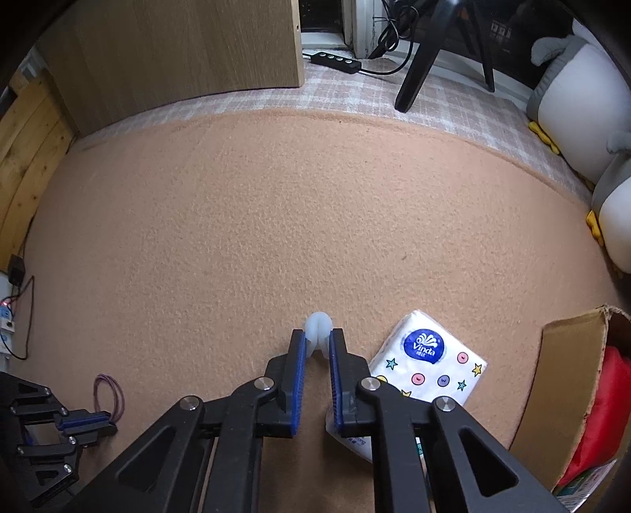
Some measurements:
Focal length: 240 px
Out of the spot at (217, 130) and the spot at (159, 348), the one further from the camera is the spot at (217, 130).
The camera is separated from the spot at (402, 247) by 0.148 m.
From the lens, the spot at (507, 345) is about 0.122 m away.
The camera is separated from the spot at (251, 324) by 0.144 m.
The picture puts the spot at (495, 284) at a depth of 0.135 m.
